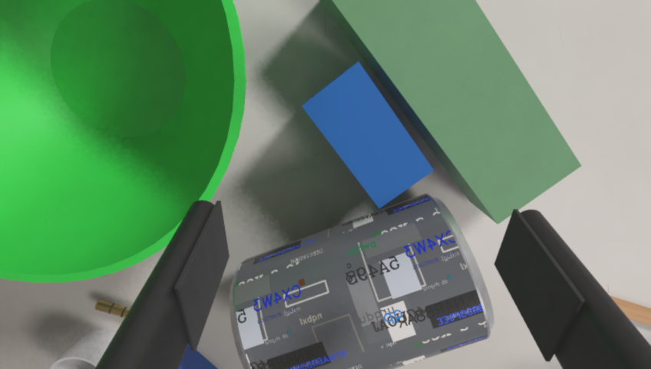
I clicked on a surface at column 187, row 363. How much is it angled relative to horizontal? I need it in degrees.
90 degrees
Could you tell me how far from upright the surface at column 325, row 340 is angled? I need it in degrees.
78 degrees
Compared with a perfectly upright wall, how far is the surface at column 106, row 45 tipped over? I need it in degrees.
90 degrees
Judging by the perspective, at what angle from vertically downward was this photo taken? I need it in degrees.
16 degrees
